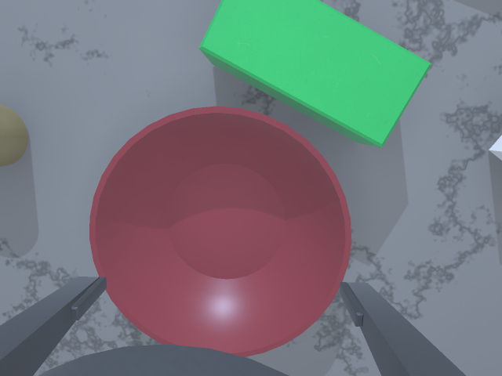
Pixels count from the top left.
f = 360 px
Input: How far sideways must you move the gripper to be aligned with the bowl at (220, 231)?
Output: Left: 0.009 metres.
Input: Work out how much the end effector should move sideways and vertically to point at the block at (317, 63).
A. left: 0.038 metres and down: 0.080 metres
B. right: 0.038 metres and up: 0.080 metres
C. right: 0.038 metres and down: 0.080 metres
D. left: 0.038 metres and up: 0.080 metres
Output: B
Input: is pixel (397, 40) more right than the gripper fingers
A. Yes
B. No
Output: A
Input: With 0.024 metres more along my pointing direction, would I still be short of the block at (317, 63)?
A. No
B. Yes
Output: B
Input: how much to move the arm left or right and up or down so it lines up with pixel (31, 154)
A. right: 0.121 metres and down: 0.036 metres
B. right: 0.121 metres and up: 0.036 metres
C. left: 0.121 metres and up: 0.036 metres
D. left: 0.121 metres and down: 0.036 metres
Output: C
